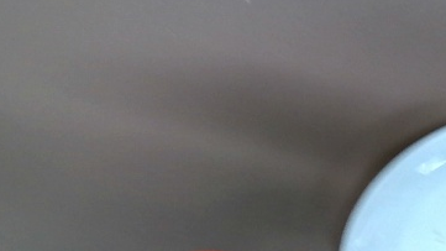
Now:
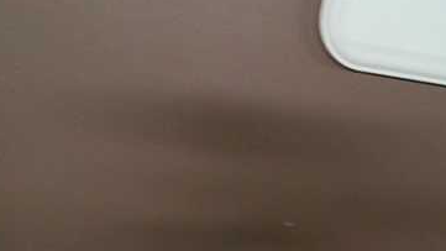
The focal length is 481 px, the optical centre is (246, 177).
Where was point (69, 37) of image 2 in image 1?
out of view
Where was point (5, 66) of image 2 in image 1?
out of view
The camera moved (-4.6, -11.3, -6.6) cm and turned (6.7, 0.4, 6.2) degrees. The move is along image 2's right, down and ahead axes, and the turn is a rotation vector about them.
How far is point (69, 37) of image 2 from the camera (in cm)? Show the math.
In image 1: out of view, so can't triangulate
Depth ≈ 33.7 cm
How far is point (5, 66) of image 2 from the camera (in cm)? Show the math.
In image 1: out of view, so can't triangulate
Depth ≈ 34.1 cm
